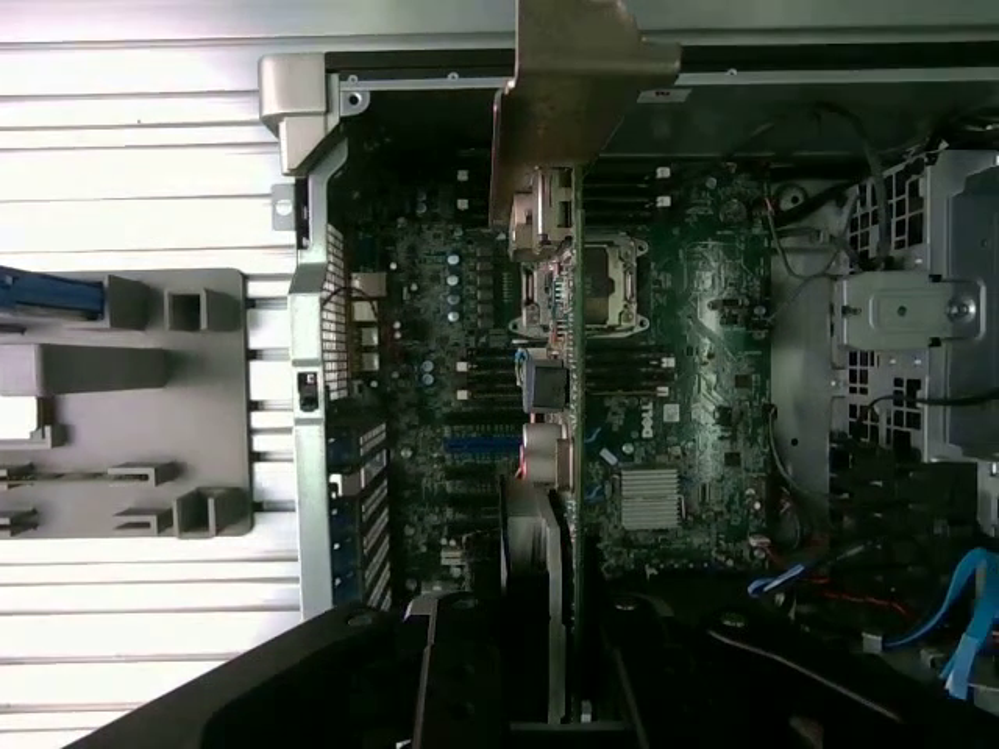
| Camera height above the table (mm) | 473 |
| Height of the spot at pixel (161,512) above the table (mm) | 23 |
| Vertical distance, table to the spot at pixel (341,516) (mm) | 128 |
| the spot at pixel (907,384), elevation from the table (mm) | 70 |
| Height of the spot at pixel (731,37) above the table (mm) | 0 |
